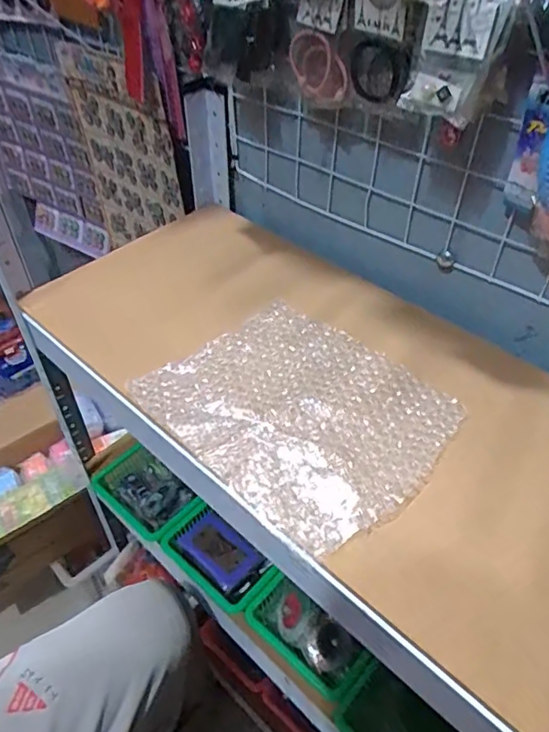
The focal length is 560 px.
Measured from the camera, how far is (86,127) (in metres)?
0.851

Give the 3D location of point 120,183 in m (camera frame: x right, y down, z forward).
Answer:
(-0.246, -0.293, 0.895)

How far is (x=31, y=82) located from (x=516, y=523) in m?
0.935

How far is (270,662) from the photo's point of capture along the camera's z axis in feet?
2.044

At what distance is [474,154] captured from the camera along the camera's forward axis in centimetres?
48.9

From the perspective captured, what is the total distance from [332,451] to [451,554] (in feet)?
0.389

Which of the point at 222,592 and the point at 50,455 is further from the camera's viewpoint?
the point at 50,455

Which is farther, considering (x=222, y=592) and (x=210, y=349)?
(x=222, y=592)

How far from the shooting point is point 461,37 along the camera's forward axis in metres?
0.383

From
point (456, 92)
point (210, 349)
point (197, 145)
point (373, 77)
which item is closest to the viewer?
point (456, 92)

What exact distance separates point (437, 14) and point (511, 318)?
28.5 cm

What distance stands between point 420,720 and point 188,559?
29.3cm

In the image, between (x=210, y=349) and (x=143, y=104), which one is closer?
(x=210, y=349)

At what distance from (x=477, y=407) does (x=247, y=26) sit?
408 millimetres

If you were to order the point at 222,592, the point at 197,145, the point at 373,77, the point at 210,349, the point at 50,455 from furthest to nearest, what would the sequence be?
the point at 50,455
the point at 197,145
the point at 222,592
the point at 210,349
the point at 373,77

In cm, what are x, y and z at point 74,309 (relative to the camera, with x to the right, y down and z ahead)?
(-22.8, -6.4, 63.7)

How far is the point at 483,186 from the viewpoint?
501mm

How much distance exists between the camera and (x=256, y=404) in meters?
0.495

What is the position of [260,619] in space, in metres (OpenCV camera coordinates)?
(-0.016, 0.285, 0.626)

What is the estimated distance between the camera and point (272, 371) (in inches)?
20.62

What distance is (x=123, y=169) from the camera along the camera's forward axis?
0.860 metres

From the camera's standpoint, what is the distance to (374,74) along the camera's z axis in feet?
1.569

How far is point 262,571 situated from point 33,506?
18.90 inches
